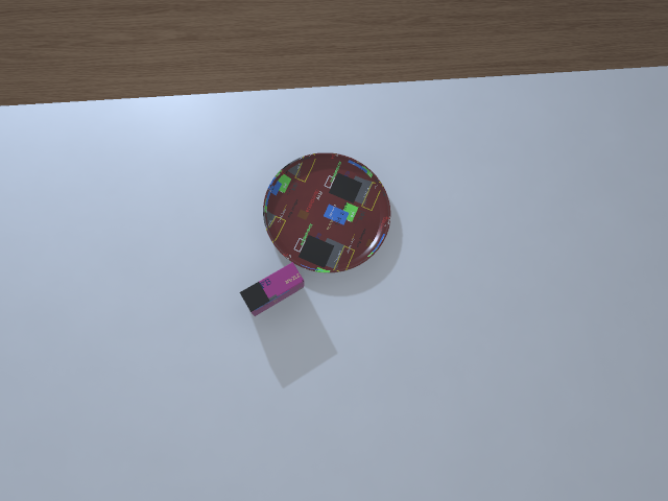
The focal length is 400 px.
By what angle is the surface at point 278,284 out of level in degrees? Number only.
0
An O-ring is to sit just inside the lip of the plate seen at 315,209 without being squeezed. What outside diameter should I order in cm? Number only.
13.6
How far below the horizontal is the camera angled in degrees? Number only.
74
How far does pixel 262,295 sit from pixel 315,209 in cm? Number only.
12.0
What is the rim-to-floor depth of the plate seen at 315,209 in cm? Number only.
1.0
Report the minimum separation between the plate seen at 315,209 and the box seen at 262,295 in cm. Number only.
0.4
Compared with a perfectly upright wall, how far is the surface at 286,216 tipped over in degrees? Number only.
90
